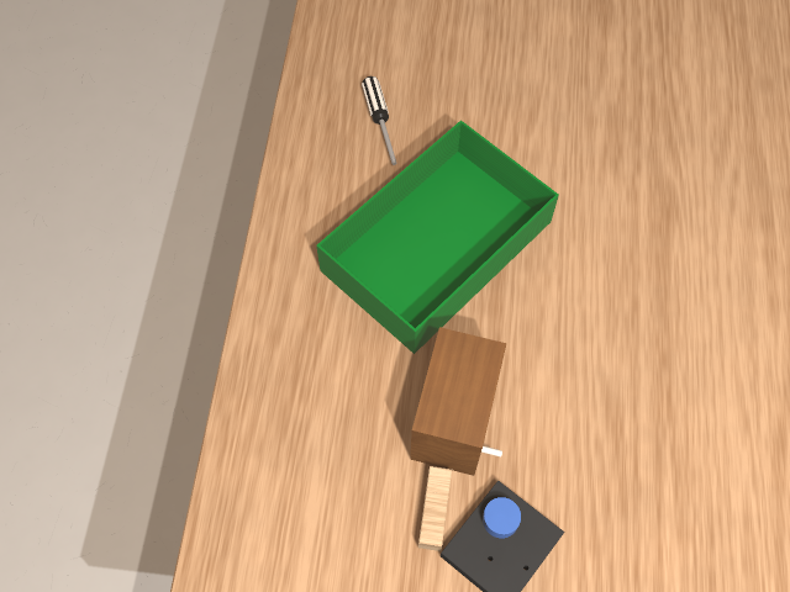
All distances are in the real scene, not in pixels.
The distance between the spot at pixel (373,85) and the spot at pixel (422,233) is 202 mm.
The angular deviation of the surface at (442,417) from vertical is 90 degrees.
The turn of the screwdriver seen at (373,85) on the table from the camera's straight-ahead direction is 14 degrees.
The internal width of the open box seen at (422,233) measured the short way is 136 mm.
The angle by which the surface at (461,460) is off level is 90 degrees.
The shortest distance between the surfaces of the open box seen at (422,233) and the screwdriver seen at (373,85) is 33 mm.
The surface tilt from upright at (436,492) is 90 degrees.
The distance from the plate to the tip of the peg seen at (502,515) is 17 mm.
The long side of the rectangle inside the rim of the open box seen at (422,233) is 218 mm.
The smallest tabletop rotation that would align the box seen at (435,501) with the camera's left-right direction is 81 degrees.
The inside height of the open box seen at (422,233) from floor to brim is 55 mm.
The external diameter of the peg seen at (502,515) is 34 mm.
